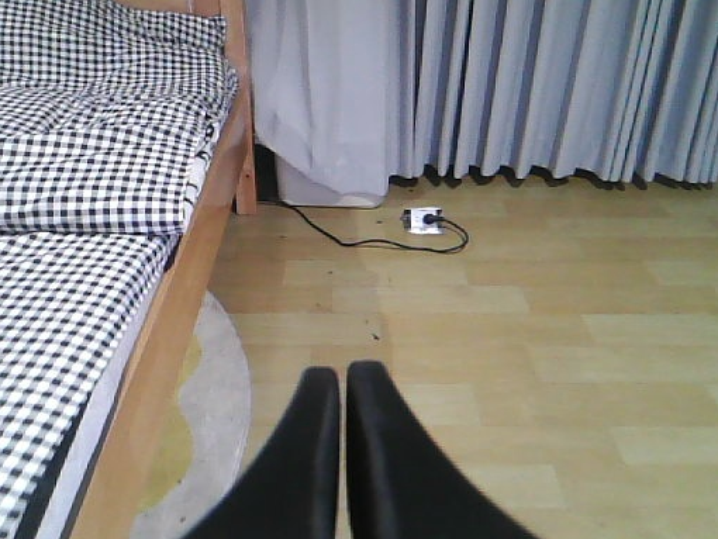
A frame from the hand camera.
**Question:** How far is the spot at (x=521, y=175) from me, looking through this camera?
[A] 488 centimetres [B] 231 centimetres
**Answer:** B

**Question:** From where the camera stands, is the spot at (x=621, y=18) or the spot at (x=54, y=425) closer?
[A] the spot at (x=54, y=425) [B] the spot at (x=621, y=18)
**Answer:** A

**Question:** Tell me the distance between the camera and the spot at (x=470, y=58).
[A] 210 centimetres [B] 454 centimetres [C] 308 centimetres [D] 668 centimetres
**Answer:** A

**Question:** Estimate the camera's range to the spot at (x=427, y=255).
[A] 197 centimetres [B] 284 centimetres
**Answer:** A

